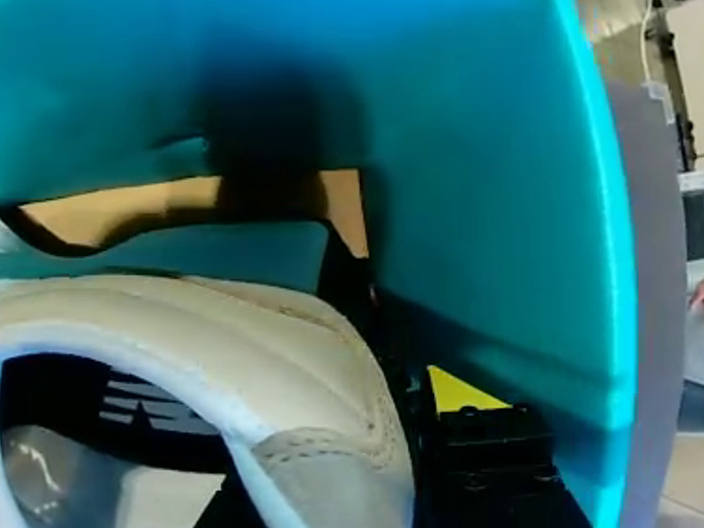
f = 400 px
From the viewpoint of this shot, is the point at 557,382 under 0.2 m away?
A) Yes
B) No
=> A) Yes
From the viewpoint of this shot, is the point at 650,49 under 0.6 m away?
A) No
B) Yes
=> A) No
From the viewpoint of this shot, is the point at 246,96 under 0.2 m away?
A) Yes
B) No
=> A) Yes
From the viewpoint of this shot, is the point at 701,167 under 0.6 m away?
A) Yes
B) No
=> B) No
From the viewpoint of this shot, is the point at 425,143 under 0.06 m away?
A) Yes
B) No
=> B) No
From the viewpoint of this shot, is the point at 495,390 under 0.2 m away?
A) No
B) Yes
=> B) Yes
